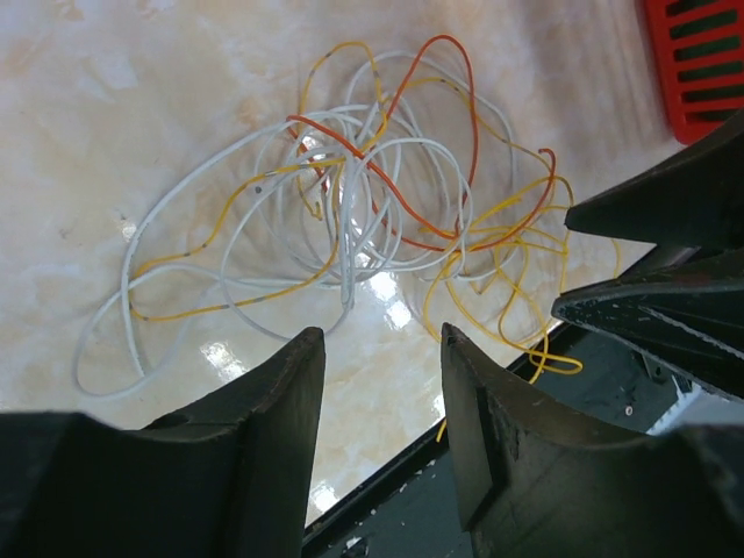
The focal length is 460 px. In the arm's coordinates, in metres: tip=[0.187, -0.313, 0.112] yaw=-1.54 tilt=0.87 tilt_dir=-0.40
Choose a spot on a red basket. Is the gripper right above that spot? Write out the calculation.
Red basket: pixel (695, 34)
Where the gripper would land: (299, 300)
Error right in the image ≈ 0.255 m
Error up in the image ≈ 0.161 m
Image right, in the arm's axes = (cos(yaw), sin(yaw)) = (cos(-1.54), sin(-1.54)) = (0.031, -1.000)
Image up, in the arm's axes = (-sin(yaw), cos(yaw)) = (1.000, 0.031)
Move = error right · image right + error up · image up = 0.255 · (0.031, -1.000) + 0.161 · (1.000, 0.031) = (0.169, -0.250) m
Goal = tip + move = (0.187, -0.313) + (0.169, -0.250) = (0.356, -0.563) m
Length of the move = √(0.169² + (-0.250)²) = 0.302 m
Lined up (within 0.02 m)? 0.302 ≥ 0.02, so no
